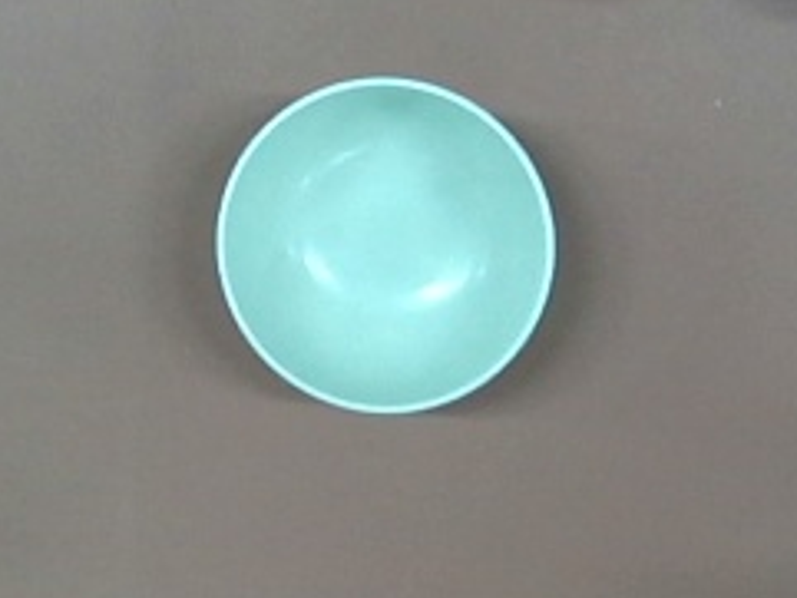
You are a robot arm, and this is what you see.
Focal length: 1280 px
Query: How wide should I open the fingers to get around the green bowl? Don't use digits.
Result: Fourteen centimetres.
